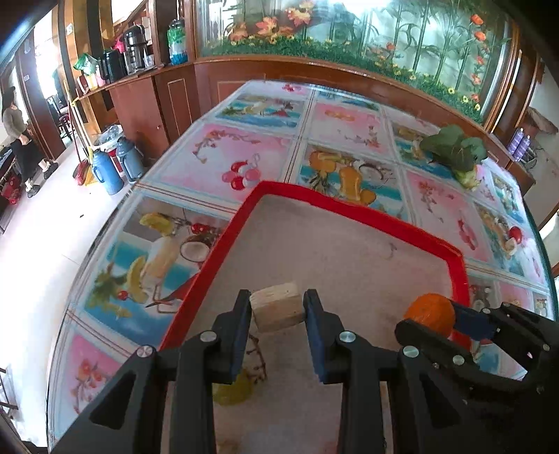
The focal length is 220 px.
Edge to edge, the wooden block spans 2.4 centimeters.
